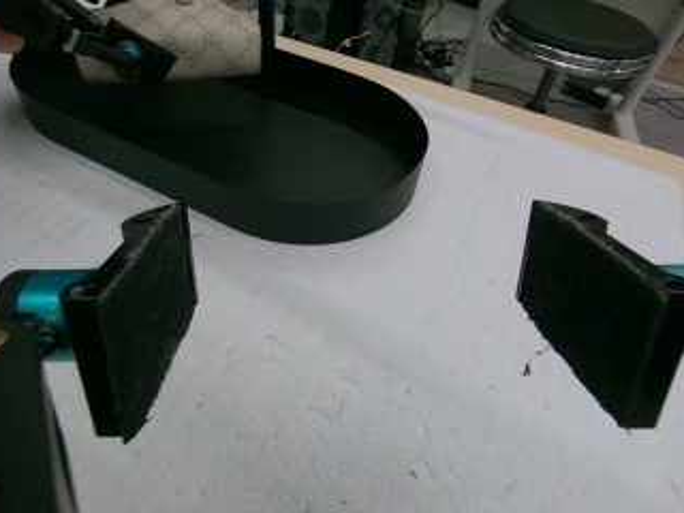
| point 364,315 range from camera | 22.7 centimetres |
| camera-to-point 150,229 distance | 8.8 centimetres |
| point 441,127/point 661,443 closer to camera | Point 661,443 |
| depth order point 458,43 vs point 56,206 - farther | Point 458,43 |
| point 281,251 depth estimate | 24.9 centimetres |
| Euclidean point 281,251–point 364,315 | 5.8 centimetres |
